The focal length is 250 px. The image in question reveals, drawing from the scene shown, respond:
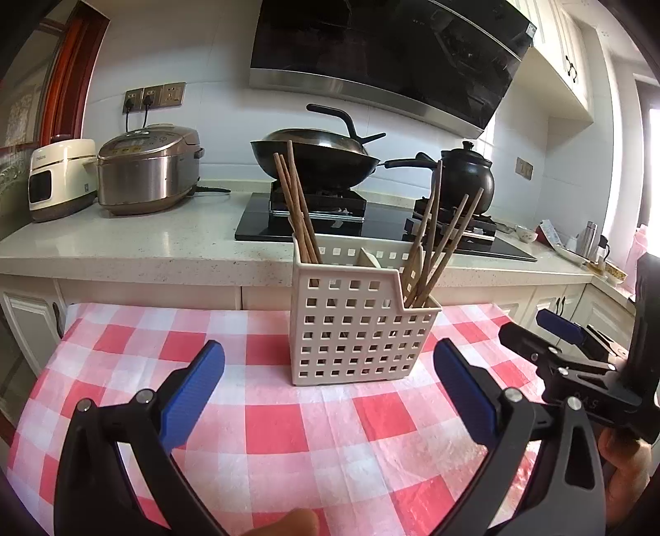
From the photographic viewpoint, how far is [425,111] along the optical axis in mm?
747

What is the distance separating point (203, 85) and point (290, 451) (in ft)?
3.283

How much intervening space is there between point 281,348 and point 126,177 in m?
0.482

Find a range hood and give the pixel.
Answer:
(383, 53)

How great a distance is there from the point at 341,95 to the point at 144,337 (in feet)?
2.840

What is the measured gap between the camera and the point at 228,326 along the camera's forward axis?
332mm

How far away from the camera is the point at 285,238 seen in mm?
392

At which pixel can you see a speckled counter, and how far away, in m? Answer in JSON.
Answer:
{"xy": [123, 247], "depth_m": 0.297}

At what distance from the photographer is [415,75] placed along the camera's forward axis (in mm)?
621

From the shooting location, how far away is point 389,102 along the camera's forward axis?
2.364ft

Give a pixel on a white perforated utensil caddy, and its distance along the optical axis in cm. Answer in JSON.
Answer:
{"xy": [354, 325], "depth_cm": 22.9}

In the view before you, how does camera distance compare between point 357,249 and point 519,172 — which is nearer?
point 357,249

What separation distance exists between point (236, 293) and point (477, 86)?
1.023m

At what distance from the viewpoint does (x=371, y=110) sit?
0.797 metres

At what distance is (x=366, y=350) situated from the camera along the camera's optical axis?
0.810 ft

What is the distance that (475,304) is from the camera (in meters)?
0.489

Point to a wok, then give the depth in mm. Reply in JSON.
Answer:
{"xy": [314, 156], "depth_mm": 449}

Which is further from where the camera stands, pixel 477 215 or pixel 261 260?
pixel 477 215

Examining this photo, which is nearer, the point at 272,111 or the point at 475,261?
the point at 475,261

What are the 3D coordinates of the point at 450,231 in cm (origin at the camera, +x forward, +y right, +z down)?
(27.0, 14.1, -4.7)

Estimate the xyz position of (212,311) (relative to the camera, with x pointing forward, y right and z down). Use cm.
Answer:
(35.4, -17.6, 6.0)
